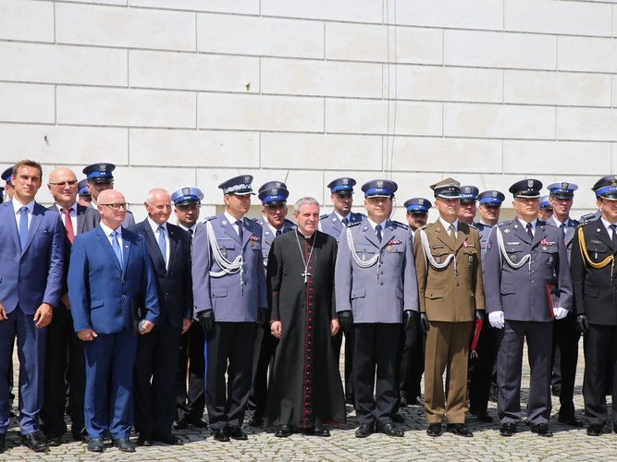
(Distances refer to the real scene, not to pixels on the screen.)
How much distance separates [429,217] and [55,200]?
636cm

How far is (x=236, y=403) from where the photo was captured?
23.5 feet

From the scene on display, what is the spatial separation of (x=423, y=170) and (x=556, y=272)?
5.27 meters

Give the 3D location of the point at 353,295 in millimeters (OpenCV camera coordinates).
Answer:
(366, 520, 7355)

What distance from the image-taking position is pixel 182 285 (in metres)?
7.19

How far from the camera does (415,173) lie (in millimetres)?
12697

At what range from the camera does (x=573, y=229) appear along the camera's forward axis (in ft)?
29.1

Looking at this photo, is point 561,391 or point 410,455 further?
point 561,391

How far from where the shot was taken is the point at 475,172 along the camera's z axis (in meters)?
12.9

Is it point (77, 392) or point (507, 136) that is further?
point (507, 136)

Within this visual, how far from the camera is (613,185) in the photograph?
25.0 ft

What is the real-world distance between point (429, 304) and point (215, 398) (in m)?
1.87

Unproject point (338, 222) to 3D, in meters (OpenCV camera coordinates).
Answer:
(0.29, -0.09, 9.03)

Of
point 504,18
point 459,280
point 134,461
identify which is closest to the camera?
point 134,461

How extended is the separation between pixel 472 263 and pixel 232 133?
214 inches

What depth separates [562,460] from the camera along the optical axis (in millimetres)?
6433

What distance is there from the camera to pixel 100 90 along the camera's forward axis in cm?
1176

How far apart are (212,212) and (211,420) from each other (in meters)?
5.43

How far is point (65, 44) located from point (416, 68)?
4718mm

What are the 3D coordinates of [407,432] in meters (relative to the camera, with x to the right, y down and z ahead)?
(0.80, 1.64, 7.38)

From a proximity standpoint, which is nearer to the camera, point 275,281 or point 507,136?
point 275,281

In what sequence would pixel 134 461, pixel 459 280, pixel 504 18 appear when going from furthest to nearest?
1. pixel 504 18
2. pixel 459 280
3. pixel 134 461

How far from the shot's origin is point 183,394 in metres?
7.83
